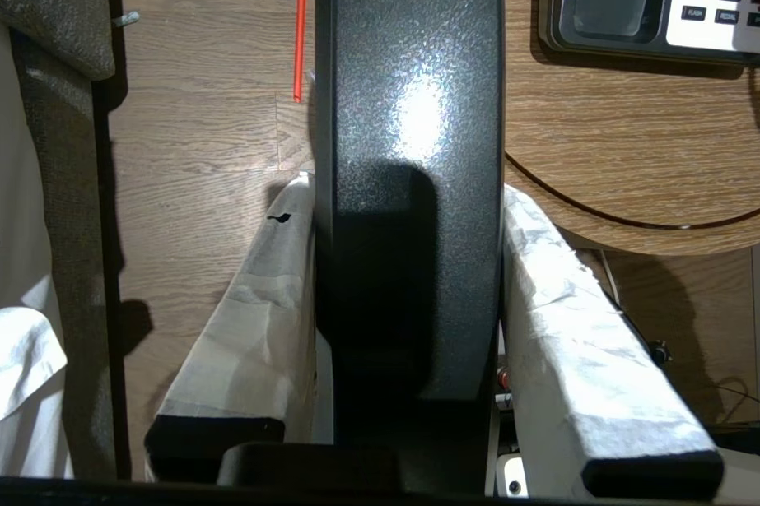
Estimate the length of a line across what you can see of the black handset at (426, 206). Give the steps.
Physical span ≈ 3.1 cm
Endpoints: (315, 206), (501, 206)
Span in pixels = 501 − 315 = 186 px
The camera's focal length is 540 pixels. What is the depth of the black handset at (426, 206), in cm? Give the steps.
Depth = focal length × physical span ÷ span in pixels = 540 × 3.1 ÷ 186 = 9.0 cm
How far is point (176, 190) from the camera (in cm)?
87.3
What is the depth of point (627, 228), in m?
0.35
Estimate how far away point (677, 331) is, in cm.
104.8
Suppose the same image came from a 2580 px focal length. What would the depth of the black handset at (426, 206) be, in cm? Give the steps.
Depth = focal length × physical span ÷ span in pixels = 2580 × 3.1 ÷ 186 = 43.0 cm
